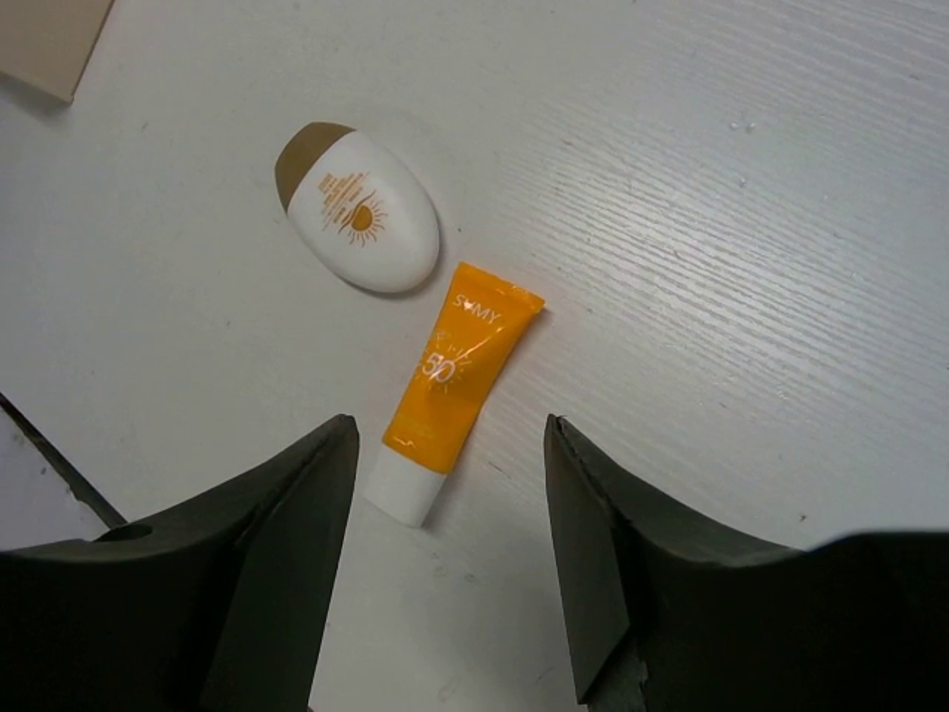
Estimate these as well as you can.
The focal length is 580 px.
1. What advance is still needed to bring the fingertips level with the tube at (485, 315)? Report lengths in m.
It's 0.094 m.
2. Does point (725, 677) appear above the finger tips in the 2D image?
No.
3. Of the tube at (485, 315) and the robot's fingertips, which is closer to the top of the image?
The tube at (485, 315) is closer to the top edge than the robot's fingertips.
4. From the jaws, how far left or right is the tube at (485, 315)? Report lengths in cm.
Best guess: 1.0 cm to the right.
